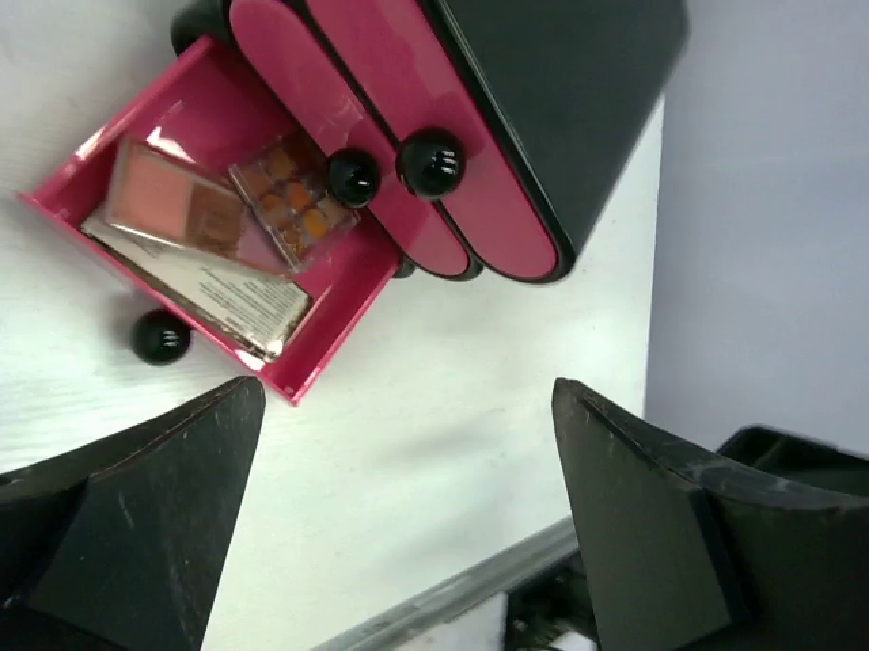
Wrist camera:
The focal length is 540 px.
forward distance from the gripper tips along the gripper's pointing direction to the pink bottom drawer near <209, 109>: 206 mm.
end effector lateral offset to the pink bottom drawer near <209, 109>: 118 mm to the left.
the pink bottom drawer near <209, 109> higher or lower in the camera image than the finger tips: Higher.
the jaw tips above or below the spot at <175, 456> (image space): Above.
